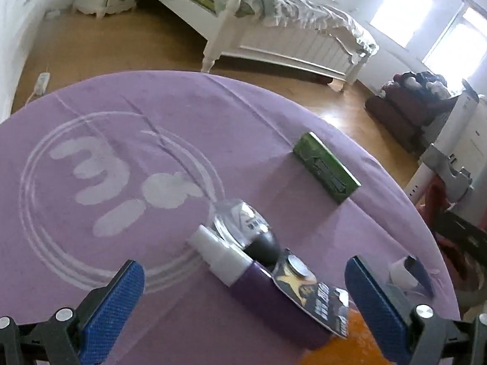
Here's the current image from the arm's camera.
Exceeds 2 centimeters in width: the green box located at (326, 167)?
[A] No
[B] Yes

B

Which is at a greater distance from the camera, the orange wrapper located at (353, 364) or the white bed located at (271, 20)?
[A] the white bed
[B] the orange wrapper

A

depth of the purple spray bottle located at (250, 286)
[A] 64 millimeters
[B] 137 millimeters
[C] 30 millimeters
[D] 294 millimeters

B

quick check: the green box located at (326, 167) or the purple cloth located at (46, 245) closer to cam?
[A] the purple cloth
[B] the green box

A

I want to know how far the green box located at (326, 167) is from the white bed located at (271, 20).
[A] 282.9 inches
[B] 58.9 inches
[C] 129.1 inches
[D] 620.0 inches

B

